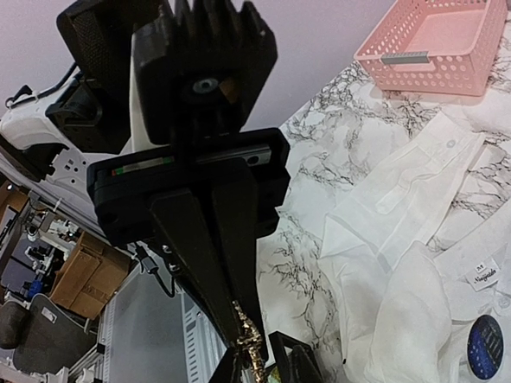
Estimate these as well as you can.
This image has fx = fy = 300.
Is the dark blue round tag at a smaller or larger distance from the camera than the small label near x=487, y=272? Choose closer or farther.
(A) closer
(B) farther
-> A
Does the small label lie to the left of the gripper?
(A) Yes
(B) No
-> B
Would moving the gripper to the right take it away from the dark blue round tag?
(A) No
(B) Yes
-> A
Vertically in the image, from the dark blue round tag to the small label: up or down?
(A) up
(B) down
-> A
